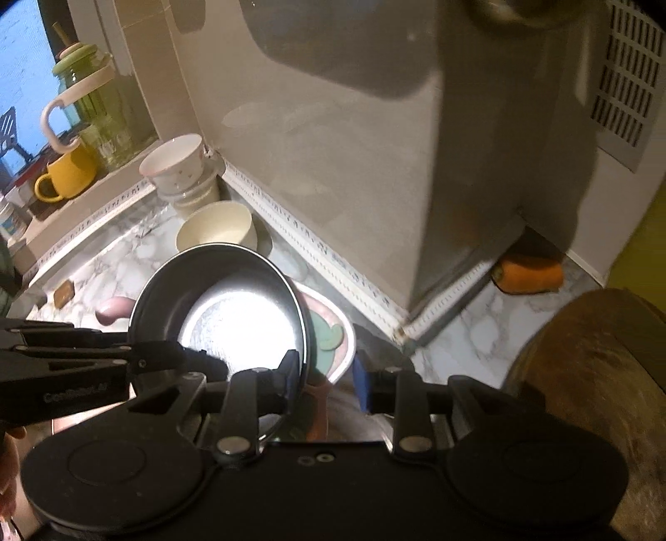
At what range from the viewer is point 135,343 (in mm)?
156

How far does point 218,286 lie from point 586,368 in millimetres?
331

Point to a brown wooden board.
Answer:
[591,374]

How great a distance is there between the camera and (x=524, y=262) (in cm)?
31.5

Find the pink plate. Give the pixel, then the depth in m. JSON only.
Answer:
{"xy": [341, 356], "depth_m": 0.140}

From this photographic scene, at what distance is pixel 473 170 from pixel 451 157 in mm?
39

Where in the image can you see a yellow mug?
(66, 172)

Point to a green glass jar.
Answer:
(95, 95)

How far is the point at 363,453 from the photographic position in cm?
5.6

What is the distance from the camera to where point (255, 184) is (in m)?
0.40

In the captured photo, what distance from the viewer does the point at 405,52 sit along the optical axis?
109 mm

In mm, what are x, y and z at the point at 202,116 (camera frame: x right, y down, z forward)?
(-209, -281, 436)

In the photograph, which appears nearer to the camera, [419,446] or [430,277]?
[419,446]

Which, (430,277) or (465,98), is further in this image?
(430,277)

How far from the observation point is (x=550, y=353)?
0.23 m

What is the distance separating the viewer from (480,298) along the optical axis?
1.134 ft

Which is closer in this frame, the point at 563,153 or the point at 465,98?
the point at 465,98

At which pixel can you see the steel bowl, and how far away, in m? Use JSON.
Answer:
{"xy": [224, 308], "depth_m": 0.178}

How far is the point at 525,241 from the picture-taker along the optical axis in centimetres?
32.8

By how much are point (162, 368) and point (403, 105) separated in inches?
7.69

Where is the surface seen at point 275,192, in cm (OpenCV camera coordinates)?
(-6.1, -10.9, 35.9)

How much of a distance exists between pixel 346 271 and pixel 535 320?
0.24 meters
